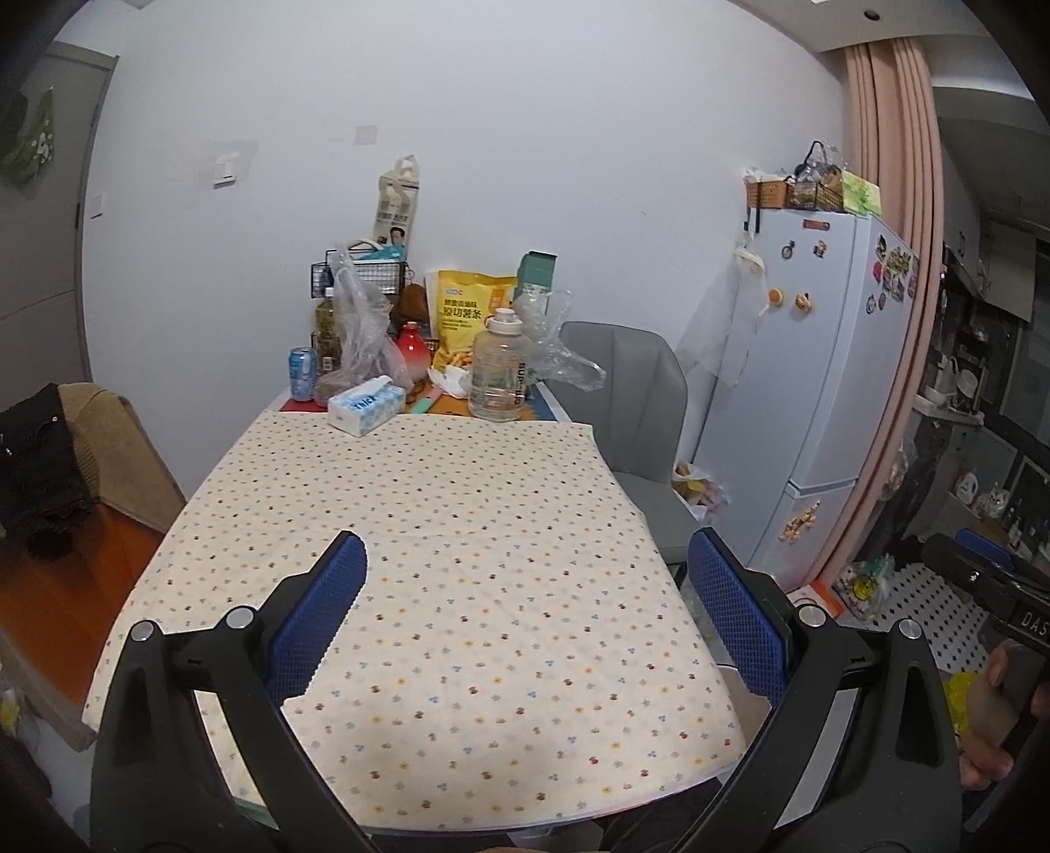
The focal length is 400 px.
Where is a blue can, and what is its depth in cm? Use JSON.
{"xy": [302, 373], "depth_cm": 77.4}
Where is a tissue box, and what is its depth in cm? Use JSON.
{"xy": [366, 407], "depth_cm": 69.1}
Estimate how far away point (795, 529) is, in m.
1.11
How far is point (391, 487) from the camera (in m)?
0.58
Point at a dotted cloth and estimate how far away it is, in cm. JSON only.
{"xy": [427, 525], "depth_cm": 51.1}
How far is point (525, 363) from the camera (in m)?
0.81
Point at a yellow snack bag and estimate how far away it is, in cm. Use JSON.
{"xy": [470, 315], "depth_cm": 97.9}
